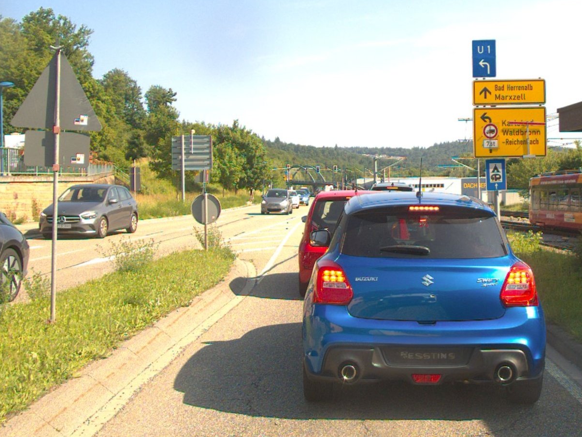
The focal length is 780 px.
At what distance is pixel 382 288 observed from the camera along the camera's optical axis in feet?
17.1

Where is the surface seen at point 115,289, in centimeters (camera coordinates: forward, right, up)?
(1035, -225, -87)

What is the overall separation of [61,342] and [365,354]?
292 centimetres

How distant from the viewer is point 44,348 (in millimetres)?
6518

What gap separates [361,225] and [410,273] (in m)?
0.46

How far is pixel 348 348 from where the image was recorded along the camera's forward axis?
5.20 meters

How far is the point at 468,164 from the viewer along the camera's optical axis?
747 inches

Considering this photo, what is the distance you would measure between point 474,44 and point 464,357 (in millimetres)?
15103

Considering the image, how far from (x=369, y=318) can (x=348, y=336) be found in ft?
0.65

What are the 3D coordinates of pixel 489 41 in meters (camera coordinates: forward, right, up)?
(18.93, 4.91, 4.19)

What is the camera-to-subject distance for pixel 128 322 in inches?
312

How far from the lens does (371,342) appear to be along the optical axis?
16.9 feet

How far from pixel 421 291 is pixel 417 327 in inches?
9.1

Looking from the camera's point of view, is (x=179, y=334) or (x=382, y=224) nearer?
(x=382, y=224)

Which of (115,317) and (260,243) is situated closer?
(115,317)

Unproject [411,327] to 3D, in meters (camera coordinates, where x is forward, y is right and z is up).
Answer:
(5.17, 0.80, -0.69)

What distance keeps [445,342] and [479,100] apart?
14597mm

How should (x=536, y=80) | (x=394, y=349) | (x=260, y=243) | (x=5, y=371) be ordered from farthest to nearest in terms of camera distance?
(x=260, y=243) → (x=536, y=80) → (x=5, y=371) → (x=394, y=349)

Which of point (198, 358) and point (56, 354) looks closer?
point (56, 354)

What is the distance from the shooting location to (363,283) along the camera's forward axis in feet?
17.4

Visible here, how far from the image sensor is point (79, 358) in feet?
20.7

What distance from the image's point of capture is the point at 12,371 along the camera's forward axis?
19.1 ft

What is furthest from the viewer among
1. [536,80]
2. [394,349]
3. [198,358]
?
[536,80]
